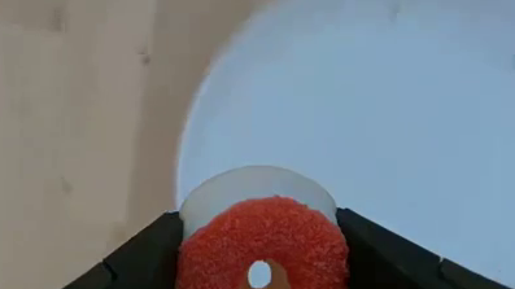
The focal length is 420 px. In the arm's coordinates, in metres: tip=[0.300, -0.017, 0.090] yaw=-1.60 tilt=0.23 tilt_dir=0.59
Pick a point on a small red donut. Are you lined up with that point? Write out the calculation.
Small red donut: at (263, 285)
Going straight down, the gripper lands at: (252, 220)
Error right in the image ≈ 0.003 m
Error up in the image ≈ -0.008 m
Image right, in the arm's axes = (cos(yaw), sin(yaw)) = (cos(-1.60), sin(-1.60)) = (-0.029, -1.000)
Image up, in the arm's axes = (-sin(yaw), cos(yaw)) = (1.000, -0.029)
Move = error right × image right + error up × image up = 0.003 × (-0.029, -1.000) + (-0.008) × (1.000, -0.029) = (-0.008, -0.003) m
Target = tip + move = (0.300, -0.017) + (-0.008, -0.003) = (0.292, -0.020) m
Length of the move = √((-0.008)² + (-0.003)²) = 0.009 m
Lined up (within 0.02 m)? 0.009 < 0.02, so yes
